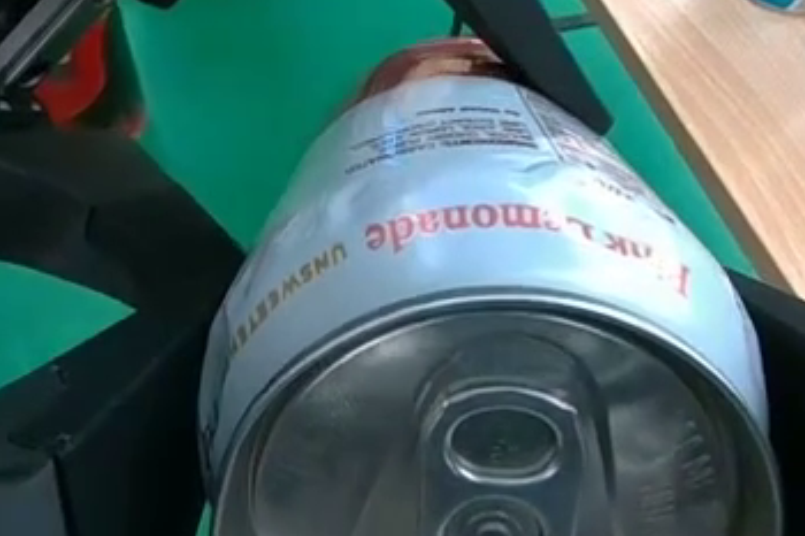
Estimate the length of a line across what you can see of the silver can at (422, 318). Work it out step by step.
Real size ≈ 5.6 cm
Edges: (217, 318), (746, 318)
Apparent size = 746 − 217 = 529 px
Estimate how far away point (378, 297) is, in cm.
6.4
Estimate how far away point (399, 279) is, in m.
0.065
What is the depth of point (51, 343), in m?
0.366
